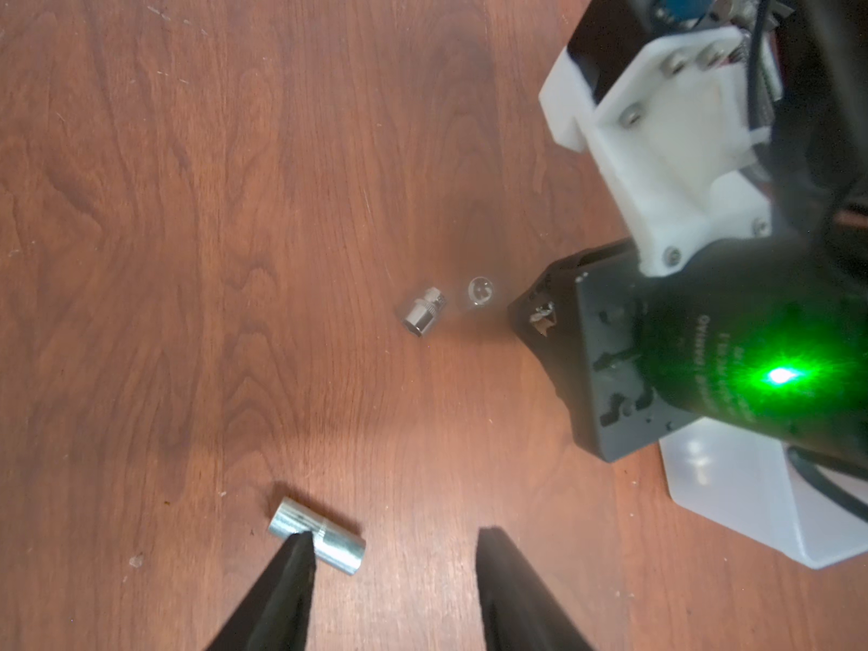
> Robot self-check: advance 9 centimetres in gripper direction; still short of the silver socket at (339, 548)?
No
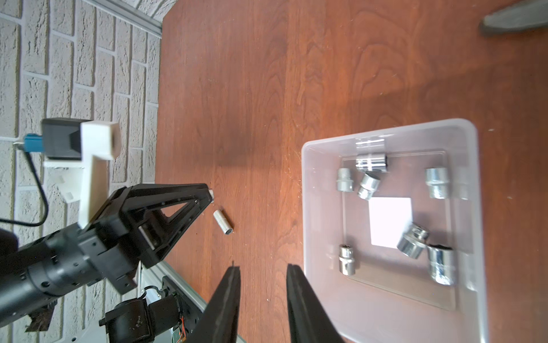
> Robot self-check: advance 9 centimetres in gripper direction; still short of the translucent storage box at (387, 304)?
No
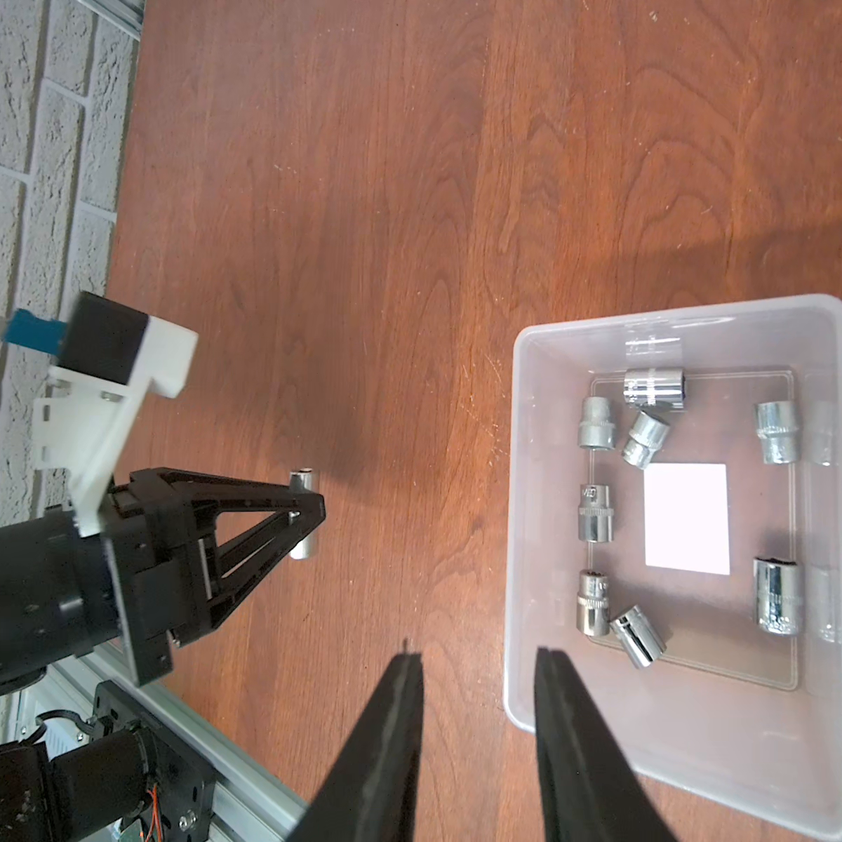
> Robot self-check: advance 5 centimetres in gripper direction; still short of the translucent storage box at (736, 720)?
Yes
